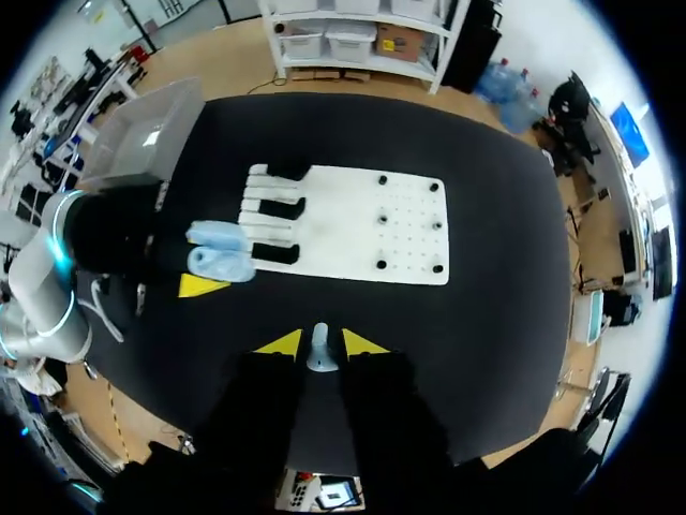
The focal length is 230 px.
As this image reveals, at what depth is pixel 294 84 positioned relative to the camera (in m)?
1.317

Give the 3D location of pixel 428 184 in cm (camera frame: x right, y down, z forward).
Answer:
(14.7, -10.0, 30.7)

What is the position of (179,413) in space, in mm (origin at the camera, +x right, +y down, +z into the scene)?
(-261, 284, 250)

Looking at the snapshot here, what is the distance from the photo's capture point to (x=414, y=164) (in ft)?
1.048

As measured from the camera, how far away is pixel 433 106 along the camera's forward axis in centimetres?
124.8

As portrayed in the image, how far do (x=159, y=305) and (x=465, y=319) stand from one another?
47.4cm

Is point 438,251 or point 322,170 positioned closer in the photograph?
point 438,251

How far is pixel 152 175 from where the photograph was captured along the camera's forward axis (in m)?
0.279

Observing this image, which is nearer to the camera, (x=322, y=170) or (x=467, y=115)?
(x=322, y=170)

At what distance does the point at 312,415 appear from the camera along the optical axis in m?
0.256

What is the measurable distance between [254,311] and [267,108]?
356 mm

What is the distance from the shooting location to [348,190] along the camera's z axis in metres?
0.308

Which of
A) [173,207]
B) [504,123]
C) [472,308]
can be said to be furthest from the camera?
[504,123]

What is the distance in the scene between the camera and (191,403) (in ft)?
0.836

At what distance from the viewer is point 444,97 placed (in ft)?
4.163

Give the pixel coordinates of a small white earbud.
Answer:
[319,352]

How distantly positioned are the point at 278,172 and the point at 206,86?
2.019 metres
